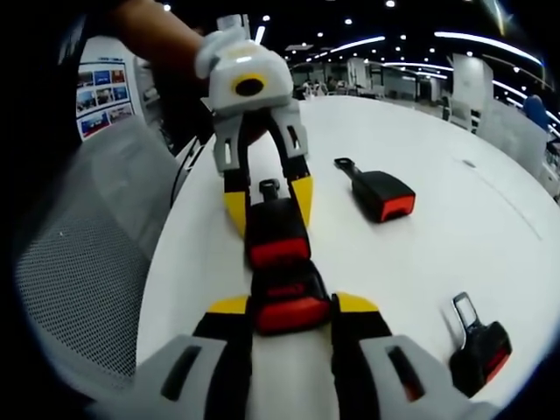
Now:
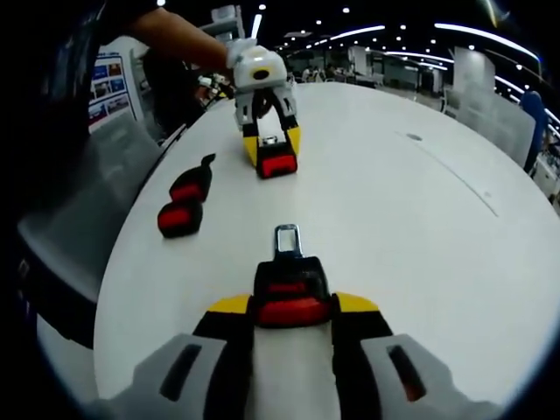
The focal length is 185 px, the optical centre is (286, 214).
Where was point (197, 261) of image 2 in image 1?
hidden
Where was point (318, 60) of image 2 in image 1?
[318, 74]
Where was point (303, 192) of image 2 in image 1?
[431, 238]
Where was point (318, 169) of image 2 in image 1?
[426, 205]
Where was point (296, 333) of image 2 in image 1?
moved
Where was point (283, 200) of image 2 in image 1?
[420, 252]
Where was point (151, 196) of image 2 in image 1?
[186, 238]
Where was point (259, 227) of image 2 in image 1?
[415, 294]
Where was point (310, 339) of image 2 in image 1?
moved
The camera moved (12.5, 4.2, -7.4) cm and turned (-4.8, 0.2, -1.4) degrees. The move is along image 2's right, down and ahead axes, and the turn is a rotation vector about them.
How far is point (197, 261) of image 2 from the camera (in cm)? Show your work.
In image 1: hidden, so can't triangulate
Depth by eye ≈ 16.3 cm
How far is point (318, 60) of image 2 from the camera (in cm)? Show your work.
In image 1: (318, 74)
Lens distortion: too large to triangulate
Depth by eye ≈ 439.4 cm
